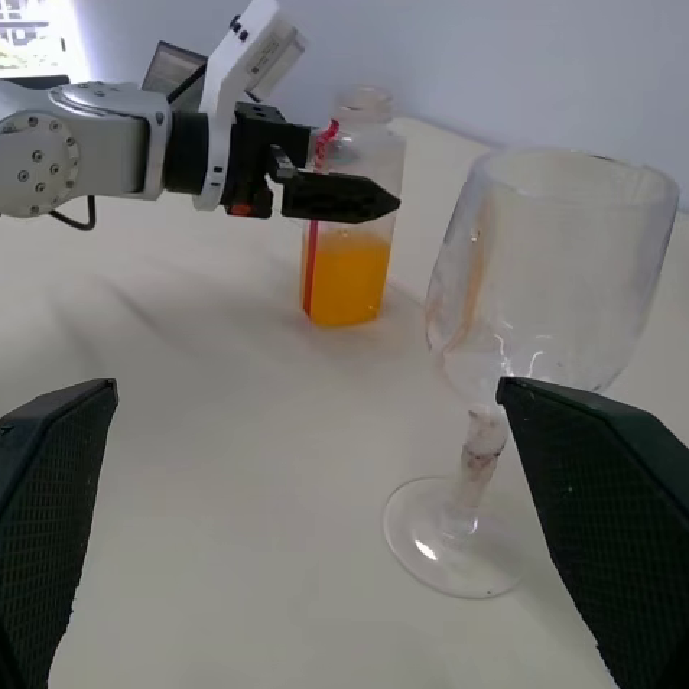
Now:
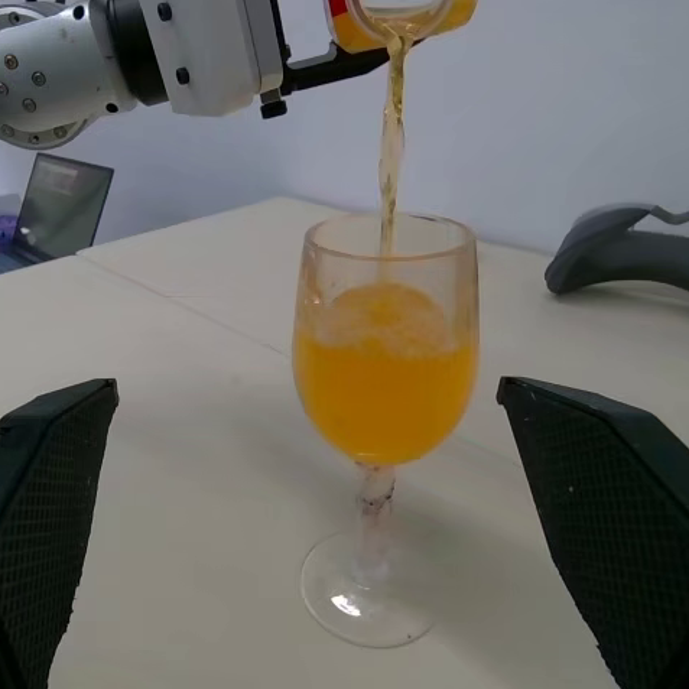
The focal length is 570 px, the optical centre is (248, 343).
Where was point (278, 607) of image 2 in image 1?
[360, 538]
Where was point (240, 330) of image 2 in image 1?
hidden
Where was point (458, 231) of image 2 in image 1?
[654, 182]
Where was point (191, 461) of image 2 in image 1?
[288, 380]
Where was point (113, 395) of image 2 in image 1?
on the gripper
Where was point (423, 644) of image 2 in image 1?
[505, 604]
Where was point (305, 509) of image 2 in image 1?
[399, 448]
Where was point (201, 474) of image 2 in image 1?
[297, 395]
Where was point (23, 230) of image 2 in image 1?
hidden
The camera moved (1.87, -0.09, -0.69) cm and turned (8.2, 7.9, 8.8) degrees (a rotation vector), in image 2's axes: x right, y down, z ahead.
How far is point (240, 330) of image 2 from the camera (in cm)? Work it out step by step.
In image 1: hidden, so can't triangulate
Depth: about 50.4 cm
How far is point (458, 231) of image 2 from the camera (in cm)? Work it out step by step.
In image 1: (654, 182)
Lens distortion: too large to triangulate
Depth: about 20.4 cm
